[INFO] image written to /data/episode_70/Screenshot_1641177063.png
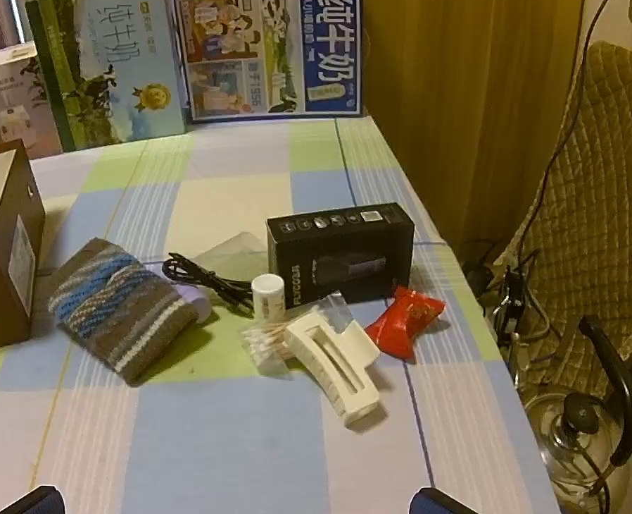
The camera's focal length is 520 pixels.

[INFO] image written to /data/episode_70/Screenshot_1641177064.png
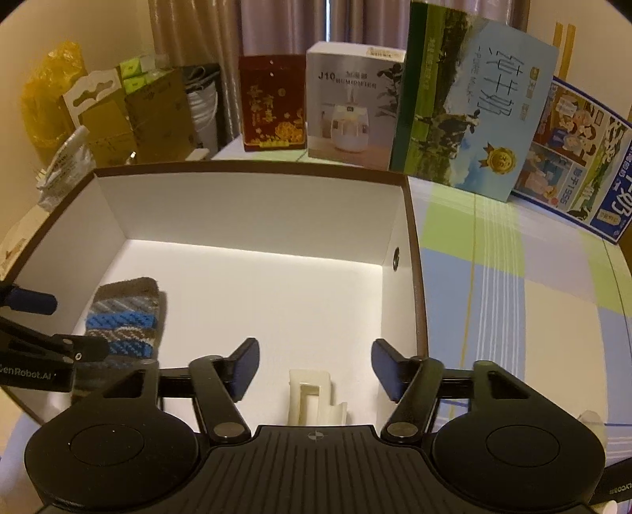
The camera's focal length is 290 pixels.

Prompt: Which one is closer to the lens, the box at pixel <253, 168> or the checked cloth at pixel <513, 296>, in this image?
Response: box

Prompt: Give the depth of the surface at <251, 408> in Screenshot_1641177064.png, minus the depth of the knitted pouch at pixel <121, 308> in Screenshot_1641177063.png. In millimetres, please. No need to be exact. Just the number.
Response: -219

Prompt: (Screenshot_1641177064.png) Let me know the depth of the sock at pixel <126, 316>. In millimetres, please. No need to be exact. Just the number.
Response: 238

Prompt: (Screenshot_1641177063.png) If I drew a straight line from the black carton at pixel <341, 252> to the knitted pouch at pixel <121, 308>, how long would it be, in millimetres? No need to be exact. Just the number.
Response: 202

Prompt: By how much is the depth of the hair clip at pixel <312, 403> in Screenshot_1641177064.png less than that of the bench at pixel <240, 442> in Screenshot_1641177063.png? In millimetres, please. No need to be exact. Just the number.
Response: 166

